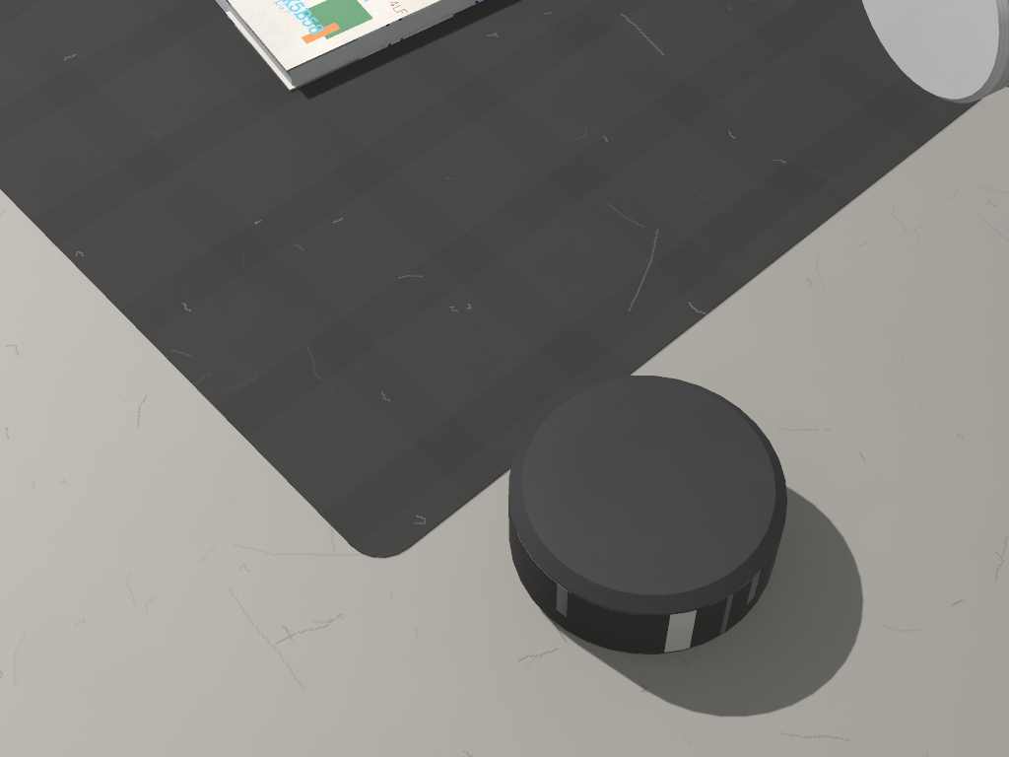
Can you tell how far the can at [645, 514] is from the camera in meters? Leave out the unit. 0.481
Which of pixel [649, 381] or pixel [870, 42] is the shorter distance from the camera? pixel [649, 381]
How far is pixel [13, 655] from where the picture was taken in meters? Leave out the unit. 0.495
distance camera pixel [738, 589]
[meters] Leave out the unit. 0.472
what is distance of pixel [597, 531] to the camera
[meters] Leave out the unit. 0.478
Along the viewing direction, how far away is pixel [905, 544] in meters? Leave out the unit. 0.514
